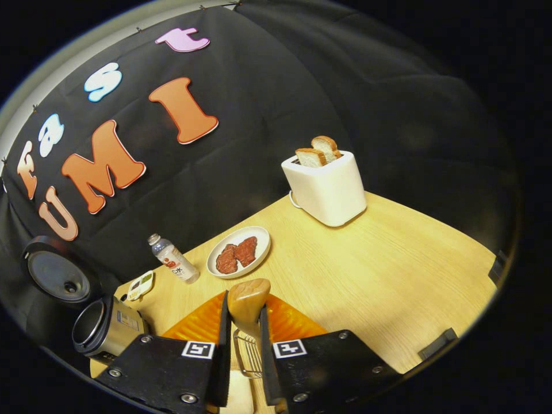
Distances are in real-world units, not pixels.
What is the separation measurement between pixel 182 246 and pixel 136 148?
19.36 inches

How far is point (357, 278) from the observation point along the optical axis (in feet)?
0.89

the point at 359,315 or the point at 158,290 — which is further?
the point at 158,290

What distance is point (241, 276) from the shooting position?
0.41 meters

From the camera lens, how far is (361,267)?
28.6 centimetres

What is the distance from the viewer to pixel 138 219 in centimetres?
57.7

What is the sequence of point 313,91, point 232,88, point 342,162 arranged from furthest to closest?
point 313,91, point 232,88, point 342,162

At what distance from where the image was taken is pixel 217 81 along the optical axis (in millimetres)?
507

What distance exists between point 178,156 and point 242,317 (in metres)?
0.64

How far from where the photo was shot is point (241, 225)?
0.66m

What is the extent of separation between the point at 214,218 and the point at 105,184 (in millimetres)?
485

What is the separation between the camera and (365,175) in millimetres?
749

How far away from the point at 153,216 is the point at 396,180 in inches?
38.57

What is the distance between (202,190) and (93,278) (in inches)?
37.13

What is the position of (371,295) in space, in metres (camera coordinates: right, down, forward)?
(0.156, 0.149, 0.224)

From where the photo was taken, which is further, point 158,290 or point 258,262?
point 158,290

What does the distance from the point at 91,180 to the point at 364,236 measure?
921 millimetres

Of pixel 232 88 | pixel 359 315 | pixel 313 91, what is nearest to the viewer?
pixel 359 315

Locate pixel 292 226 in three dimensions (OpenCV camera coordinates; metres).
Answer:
(0.046, 0.062, 0.507)

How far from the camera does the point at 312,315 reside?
0.24 m

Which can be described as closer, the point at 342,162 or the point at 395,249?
the point at 395,249

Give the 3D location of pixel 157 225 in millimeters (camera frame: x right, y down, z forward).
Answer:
(-465, 81, 615)

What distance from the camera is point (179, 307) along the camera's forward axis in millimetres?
363
